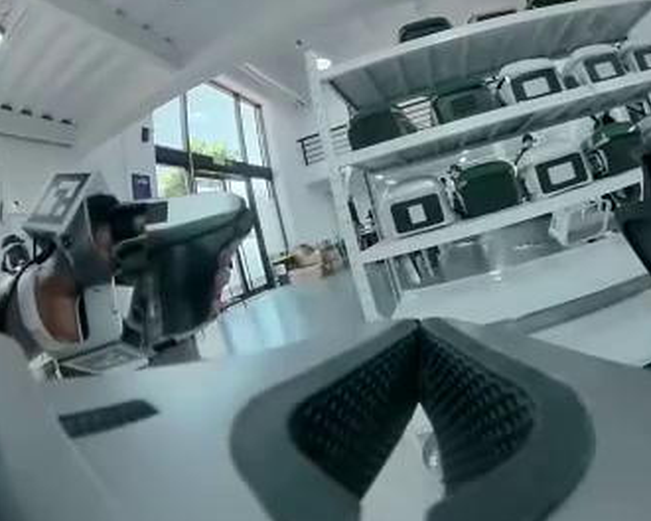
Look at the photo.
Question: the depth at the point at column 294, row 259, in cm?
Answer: 641.5cm

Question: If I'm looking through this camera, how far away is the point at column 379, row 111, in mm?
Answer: 1263mm

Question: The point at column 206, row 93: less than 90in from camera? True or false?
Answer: false

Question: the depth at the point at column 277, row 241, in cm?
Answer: 692.6cm

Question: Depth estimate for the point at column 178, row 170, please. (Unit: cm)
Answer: 499.6cm

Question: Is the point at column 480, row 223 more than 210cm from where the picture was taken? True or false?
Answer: false

